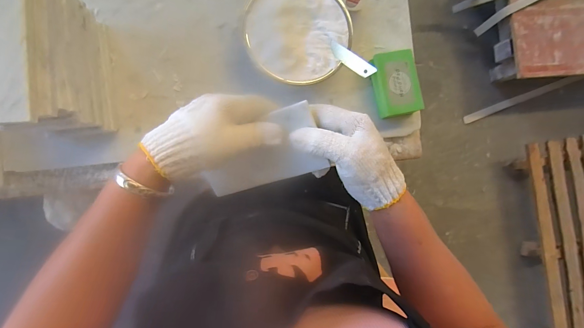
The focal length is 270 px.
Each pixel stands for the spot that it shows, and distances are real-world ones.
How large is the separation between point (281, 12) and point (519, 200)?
1586 mm

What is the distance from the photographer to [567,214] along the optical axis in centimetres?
139.5

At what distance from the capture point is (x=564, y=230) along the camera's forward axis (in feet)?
4.578

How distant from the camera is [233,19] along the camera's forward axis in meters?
0.411

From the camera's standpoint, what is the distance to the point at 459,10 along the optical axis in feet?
4.029

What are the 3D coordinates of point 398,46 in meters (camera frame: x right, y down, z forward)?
(0.168, -0.186, 0.428)

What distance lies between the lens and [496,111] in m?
1.290

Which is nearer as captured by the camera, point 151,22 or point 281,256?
point 281,256

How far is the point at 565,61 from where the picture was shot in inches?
45.25

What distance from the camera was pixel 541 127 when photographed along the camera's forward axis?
1.319 meters

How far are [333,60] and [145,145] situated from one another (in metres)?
0.267

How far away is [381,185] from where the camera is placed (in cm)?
27.2

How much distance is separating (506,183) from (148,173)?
1.662 m

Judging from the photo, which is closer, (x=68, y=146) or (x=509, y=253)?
(x=68, y=146)

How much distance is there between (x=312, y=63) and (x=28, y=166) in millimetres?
418

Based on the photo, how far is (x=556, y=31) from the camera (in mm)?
1118

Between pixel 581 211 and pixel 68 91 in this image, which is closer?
pixel 68 91

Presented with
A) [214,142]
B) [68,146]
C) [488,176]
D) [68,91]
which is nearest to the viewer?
[214,142]

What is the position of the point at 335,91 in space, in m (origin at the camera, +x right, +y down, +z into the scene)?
(0.067, -0.112, 0.418)

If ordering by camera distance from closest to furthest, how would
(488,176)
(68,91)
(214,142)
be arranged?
(214,142) < (68,91) < (488,176)

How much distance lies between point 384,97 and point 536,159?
4.493ft

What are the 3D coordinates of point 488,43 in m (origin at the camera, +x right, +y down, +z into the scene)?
(0.907, -0.554, 1.253)

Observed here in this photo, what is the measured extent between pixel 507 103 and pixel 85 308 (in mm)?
1634
